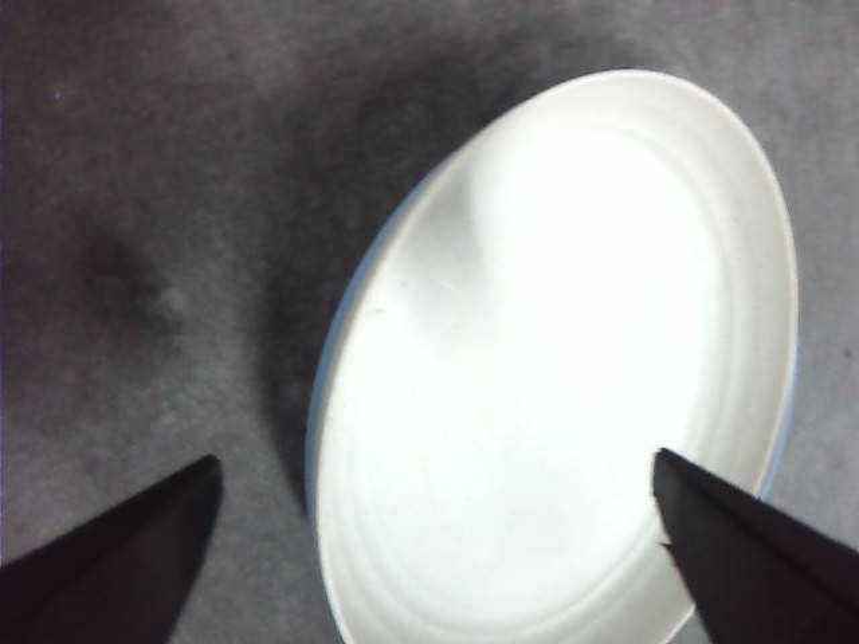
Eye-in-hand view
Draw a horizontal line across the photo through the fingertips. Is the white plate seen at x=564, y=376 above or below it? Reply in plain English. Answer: In the photo, the white plate seen at x=564, y=376 is above the fingertips.
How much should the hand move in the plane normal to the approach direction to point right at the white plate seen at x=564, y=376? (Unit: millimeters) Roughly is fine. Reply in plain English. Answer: Move 42 millimetres right and 21 millimetres down.
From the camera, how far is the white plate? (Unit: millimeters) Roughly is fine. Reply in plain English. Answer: The white plate sits about 212 millimetres away.
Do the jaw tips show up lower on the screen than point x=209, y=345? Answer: Yes.
